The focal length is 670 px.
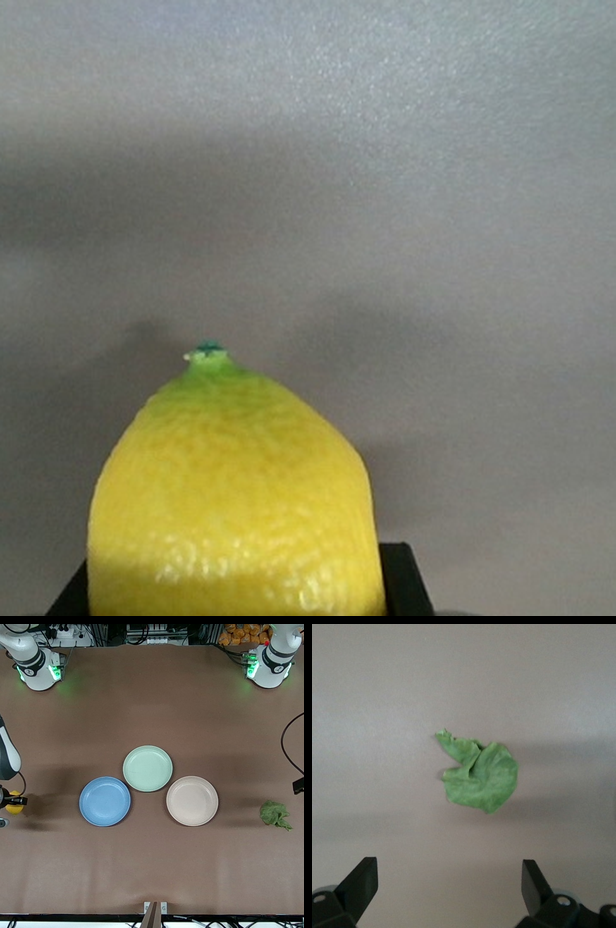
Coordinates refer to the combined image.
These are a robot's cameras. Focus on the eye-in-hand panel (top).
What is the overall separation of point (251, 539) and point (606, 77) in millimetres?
146

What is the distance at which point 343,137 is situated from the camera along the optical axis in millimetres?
172

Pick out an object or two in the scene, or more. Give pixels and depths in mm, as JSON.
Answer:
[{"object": "fruit", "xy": [234, 556], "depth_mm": 110}]

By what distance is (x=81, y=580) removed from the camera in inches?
5.25

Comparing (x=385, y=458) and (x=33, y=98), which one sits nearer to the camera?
(x=33, y=98)

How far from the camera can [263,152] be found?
17.2 centimetres

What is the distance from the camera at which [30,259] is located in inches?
6.81

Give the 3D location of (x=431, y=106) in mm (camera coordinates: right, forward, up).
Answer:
(31, 172, 52)

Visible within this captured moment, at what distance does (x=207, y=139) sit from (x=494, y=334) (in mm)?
95

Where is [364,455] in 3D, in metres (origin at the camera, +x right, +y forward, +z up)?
(0.016, 0.195, -0.043)

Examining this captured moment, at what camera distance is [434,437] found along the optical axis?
0.20m

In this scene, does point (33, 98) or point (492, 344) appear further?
point (492, 344)

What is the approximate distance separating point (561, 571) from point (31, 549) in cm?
16.5

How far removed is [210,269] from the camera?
0.18 m

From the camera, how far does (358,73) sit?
0.554ft

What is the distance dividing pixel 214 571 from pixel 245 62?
0.12 metres

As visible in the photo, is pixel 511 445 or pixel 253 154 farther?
pixel 511 445

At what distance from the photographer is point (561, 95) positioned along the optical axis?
0.17m
